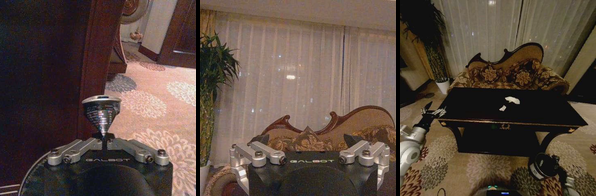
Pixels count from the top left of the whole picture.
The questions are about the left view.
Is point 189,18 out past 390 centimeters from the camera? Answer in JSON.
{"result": false}
